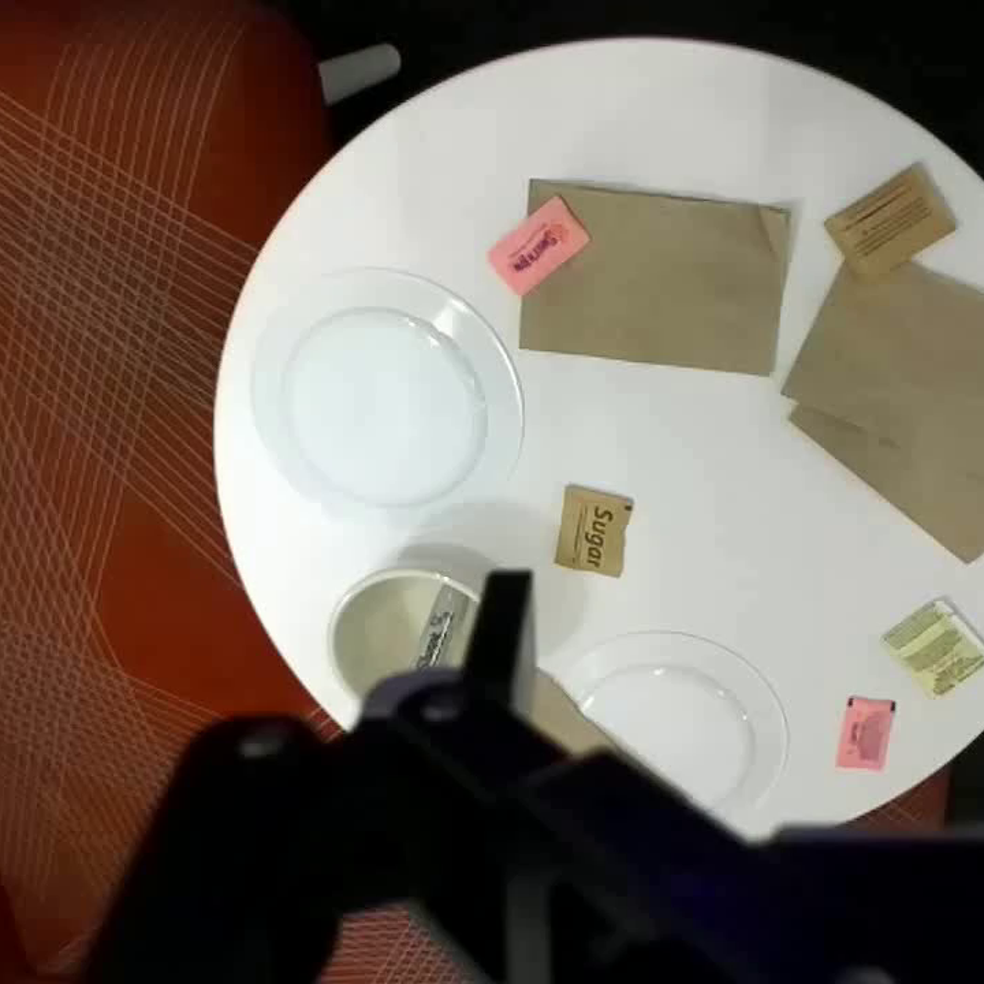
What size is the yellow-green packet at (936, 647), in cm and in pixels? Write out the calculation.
Actual size ≈ 5.3 cm
Opposite edges: (909, 671), (965, 623)
Size in the image = √((965 − 909)² + (671 − 623)²) = 74 px
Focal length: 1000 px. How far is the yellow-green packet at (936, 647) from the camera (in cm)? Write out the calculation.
Depth = focal length × actual size / size in the image = 1000 × 5.3 / 74 = 71.6 cm
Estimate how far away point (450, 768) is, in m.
0.104
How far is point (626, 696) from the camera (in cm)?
75.4
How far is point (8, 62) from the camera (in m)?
0.871
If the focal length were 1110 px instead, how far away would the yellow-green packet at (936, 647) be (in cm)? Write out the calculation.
Depth = focal length × actual size / size in the image = 1110 × 5.3 / 74 = 79.5 cm
